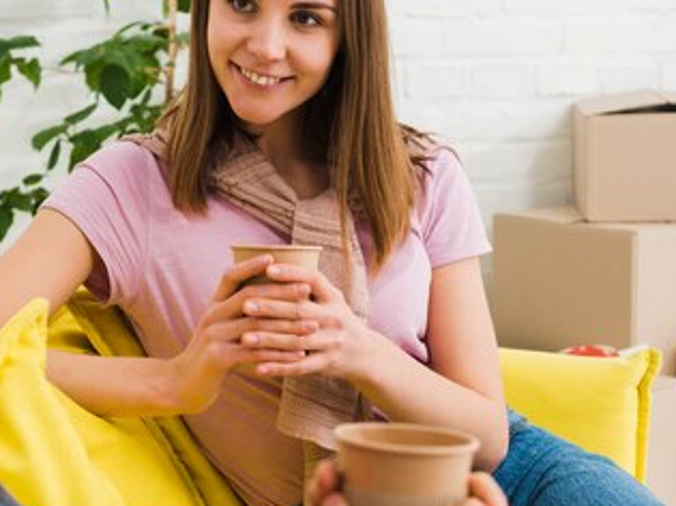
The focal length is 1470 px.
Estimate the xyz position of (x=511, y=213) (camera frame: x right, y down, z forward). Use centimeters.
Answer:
(41, -9, 348)

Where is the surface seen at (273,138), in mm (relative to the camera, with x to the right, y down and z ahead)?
(-92, -163, 2093)

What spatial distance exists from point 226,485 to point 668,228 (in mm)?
1499

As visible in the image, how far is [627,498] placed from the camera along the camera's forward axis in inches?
76.3

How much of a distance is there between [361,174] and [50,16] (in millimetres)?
1480

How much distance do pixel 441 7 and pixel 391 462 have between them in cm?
262

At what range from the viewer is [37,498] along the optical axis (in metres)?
1.64

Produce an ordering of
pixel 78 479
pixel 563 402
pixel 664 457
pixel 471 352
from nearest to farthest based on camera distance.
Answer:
pixel 78 479 → pixel 471 352 → pixel 563 402 → pixel 664 457

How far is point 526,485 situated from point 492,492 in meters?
0.97

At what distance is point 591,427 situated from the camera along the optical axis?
2.34 m

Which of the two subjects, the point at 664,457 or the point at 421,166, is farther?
the point at 664,457

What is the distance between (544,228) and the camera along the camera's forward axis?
11.0 feet

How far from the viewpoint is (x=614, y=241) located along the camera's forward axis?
3169 mm

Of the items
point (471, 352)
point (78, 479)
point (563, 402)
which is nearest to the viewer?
point (78, 479)

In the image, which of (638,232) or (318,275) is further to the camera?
(638,232)

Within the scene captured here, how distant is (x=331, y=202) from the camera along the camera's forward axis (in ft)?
6.60

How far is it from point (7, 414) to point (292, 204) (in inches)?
20.4

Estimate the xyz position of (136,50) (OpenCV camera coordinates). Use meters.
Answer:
(-0.40, -0.40, 2.92)

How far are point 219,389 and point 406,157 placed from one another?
16.3 inches

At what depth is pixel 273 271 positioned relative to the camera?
164 cm

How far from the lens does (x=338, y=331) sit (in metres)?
1.73

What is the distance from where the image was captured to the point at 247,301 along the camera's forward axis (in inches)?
65.4

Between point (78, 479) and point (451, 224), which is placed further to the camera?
point (451, 224)
